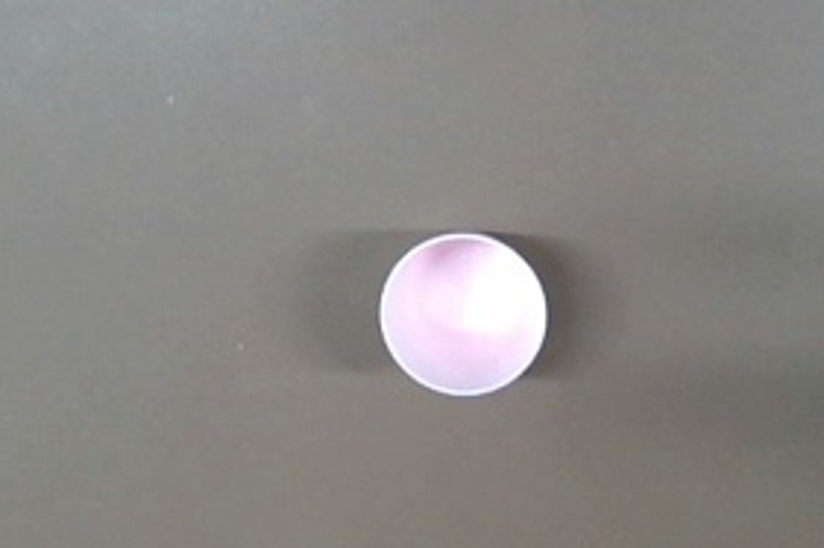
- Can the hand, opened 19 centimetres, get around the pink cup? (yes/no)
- yes
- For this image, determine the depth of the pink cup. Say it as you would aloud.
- fifty-nine centimetres
